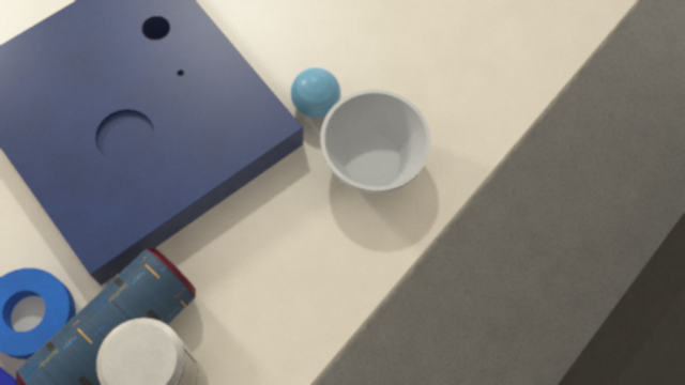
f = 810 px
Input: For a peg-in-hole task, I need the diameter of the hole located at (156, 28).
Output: 24 mm
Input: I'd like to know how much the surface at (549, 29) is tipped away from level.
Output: 0°
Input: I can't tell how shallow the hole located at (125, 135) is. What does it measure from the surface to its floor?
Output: 5 mm
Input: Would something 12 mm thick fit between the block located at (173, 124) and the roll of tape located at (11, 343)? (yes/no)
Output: Yes
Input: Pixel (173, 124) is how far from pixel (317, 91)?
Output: 120 mm
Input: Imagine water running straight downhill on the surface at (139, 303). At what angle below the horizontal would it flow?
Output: 17°
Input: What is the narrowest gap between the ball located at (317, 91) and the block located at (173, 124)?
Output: 10 mm
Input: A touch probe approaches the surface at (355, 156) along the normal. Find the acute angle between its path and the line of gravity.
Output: 0°
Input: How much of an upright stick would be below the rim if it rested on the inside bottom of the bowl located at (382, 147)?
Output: 43 mm
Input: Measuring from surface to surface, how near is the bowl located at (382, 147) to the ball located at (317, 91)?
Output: 10 mm
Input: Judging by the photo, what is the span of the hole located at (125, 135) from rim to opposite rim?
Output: 47 mm
